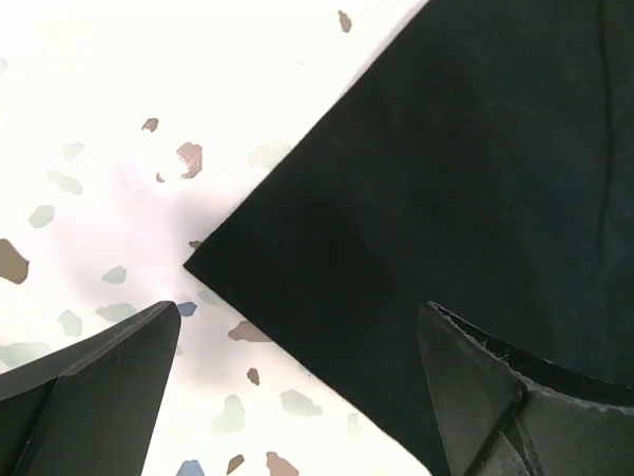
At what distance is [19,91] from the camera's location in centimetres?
14.7

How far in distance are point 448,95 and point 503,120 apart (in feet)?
0.08

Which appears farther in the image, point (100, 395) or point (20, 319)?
point (20, 319)

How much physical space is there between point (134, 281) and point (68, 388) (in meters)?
0.09

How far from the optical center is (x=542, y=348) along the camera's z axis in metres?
0.18

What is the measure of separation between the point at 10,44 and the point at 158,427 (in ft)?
0.53

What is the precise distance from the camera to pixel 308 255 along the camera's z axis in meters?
0.17

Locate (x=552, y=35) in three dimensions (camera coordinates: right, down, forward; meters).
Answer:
(0.089, -0.077, 0.155)

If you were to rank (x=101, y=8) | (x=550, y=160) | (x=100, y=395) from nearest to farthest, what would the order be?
(x=100, y=395)
(x=101, y=8)
(x=550, y=160)

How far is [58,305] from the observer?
0.542 feet

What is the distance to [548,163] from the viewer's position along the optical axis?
165mm

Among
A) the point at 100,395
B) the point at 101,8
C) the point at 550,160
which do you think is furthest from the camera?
the point at 550,160

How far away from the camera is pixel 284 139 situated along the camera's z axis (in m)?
0.16

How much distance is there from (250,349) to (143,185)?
8.0 cm

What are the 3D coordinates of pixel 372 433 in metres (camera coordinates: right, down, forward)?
(0.026, 0.090, 0.188)

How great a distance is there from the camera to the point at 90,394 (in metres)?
0.09

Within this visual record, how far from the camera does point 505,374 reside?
82 millimetres

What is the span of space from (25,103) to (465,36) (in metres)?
0.16

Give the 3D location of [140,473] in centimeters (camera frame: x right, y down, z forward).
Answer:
(-5.0, 6.7, 11.6)

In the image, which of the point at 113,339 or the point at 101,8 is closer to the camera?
the point at 113,339

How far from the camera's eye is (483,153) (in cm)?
16.2

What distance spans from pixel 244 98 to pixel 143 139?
0.04 metres
